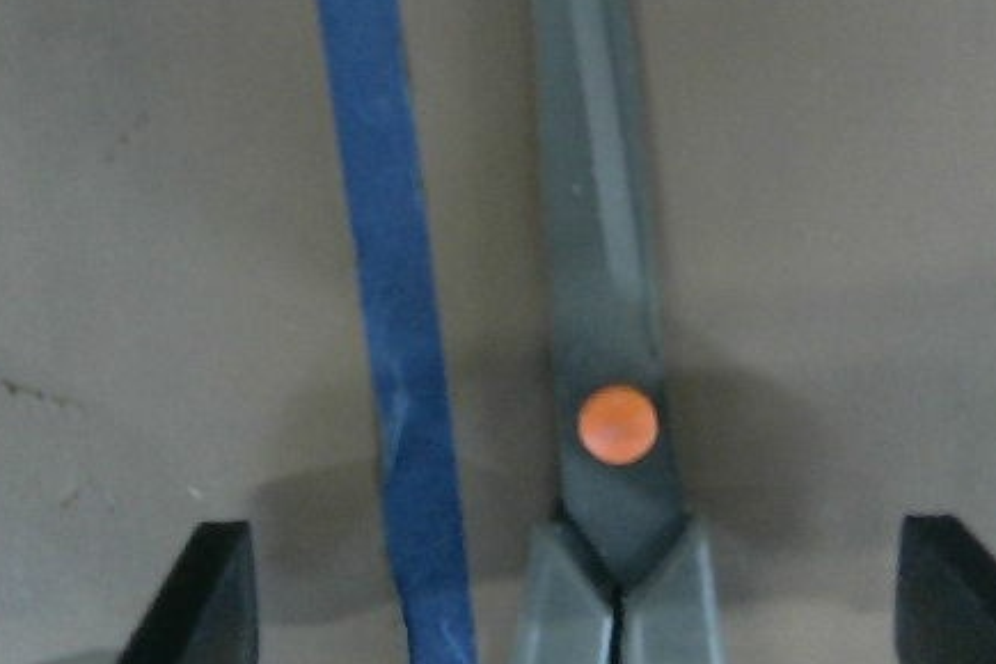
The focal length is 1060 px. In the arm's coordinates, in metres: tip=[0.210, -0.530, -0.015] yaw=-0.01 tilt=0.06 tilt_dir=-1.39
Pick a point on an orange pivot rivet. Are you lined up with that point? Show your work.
Orange pivot rivet: at (614, 420)
Going straight down, the gripper lands at: (569, 625)
Error right in the image ≈ 0.005 m
Error up in the image ≈ 0.038 m
Image right, in the arm's axes = (cos(yaw), sin(yaw)) = (cos(-0.01), sin(-0.01)) = (1.000, -0.010)
Image up, in the arm's axes = (-sin(yaw), cos(yaw)) = (0.010, 1.000)
Move = error right × image right + error up × image up = 0.005 × (1.000, -0.010) + 0.038 × (0.010, 1.000) = (0.005, 0.038) m
Target = tip + move = (0.210, -0.530) + (0.005, 0.038) = (0.215, -0.492) m
Distance to move = √(0.005² + 0.038²) = 0.038 m
Lined up (within 0.02 m)? 0.038 ≥ 0.02, so no
